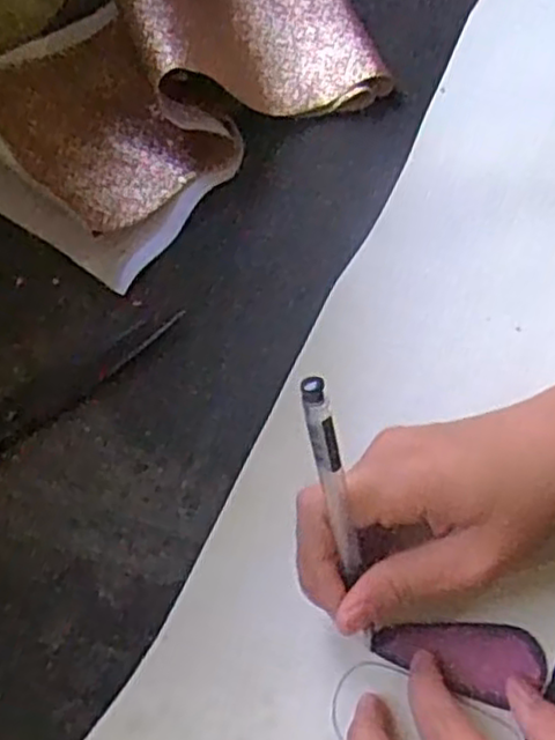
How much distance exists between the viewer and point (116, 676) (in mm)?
344

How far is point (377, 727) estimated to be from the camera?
30.2 centimetres

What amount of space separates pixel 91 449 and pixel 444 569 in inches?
7.18

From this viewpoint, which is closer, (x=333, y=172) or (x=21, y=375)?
(x=21, y=375)

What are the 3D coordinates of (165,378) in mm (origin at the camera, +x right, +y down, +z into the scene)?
(-55, 3, 408)

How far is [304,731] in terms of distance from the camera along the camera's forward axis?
323 millimetres

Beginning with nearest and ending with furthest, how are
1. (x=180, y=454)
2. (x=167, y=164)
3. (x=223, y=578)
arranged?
(x=223, y=578) < (x=180, y=454) < (x=167, y=164)

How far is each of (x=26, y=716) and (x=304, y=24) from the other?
1.336ft

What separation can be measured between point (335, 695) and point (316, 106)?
32.4 cm

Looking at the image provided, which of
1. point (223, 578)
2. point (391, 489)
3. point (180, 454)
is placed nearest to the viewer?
point (391, 489)

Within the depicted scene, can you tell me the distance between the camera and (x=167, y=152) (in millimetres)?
462

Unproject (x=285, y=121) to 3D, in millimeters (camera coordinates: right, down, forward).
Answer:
(5, -149, 465)

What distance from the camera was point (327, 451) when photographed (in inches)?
10.51

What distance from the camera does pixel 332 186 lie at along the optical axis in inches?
18.13

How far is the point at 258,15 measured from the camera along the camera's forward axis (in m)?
0.51

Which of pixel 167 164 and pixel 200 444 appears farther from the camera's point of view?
pixel 167 164

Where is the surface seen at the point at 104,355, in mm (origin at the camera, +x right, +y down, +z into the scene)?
(-87, -9, 417)

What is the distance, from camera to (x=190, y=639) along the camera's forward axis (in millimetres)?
341

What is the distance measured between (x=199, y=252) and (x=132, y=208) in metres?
0.05

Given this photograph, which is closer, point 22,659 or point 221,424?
point 22,659

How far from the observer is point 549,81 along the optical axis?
18.00 inches

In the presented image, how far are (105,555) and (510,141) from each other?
31.0 centimetres

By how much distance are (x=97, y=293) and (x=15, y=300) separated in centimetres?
4.4
